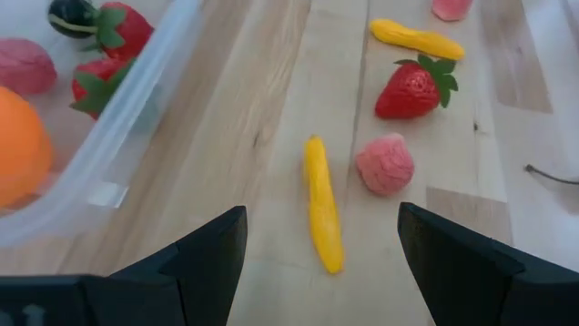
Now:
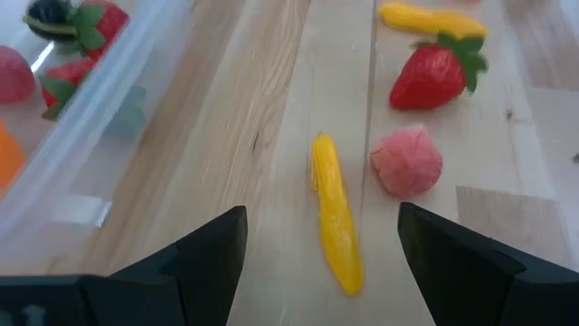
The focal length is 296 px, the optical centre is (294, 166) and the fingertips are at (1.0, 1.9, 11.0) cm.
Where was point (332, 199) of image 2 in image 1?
[321, 193]
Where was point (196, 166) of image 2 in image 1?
[203, 158]
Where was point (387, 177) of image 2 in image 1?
[368, 177]
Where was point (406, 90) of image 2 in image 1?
[389, 102]
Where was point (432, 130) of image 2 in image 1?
[409, 138]
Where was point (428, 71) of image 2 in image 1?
[408, 87]
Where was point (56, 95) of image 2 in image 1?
[86, 89]
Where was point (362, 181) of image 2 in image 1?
[347, 179]
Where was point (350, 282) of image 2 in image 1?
[332, 264]
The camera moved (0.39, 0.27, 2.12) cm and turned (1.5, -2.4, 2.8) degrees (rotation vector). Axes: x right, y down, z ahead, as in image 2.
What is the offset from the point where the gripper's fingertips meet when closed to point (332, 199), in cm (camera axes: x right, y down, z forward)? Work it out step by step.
Match in image 1: (321, 193)
Lens distortion: small
With the camera's turn undone = (321, 193) rotated by (-1.5, 2.4, -2.8) degrees = (335, 199)
Parallax in x = 335 - 332 = 3 px, too small to triangulate
Estimated depth: about 12.2 cm
Right of the camera = (x - centre x) * depth / focal length = (332 - 294) * 12.2 / 296 = 1.6 cm
Down from the camera = (y - centre y) * depth / focal length = (199 - 166) * 12.2 / 296 = 1.4 cm
From the fingertips = (right, down, depth) - fingertips = (1.6, 1.4, 12.2) - (1.0, 1.9, 11.0) = (0.6, -0.5, 1.2) cm
Between the fingers? maybe
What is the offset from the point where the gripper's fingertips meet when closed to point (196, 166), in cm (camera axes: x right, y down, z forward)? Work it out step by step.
Match in image 1: (203, 158)
Lens distortion: small
With the camera's turn undone = (203, 158) rotated by (-1.5, 2.4, -2.8) degrees = (216, 170)
Parallax in x = 216 - 196 = 20 px
Pixels from centre = 216 - 294 = -78 px
Depth = (focal length * move right - pixels from centre * move ahead) / parallax = (296 * 0.39 - (-78) * 2.12) / 20 = (115.44 - (-165.36)) / 20 = 280.8 / 20 = 14.0 cm
Right of the camera = (x - centre x) * depth / focal length = (196 - 294) * 14.0 / 296 = -4.6 cm
Down from the camera = (y - centre y) * depth / focal length = (166 - 166) * 14.0 / 296 = 0.0 cm
From the fingertips = (right, down, depth) - fingertips = (-4.6, 0.0, 14.0) - (1.0, 1.9, 11.0) = (-5.6, -1.9, 3.0) cm
Between the fingers? no
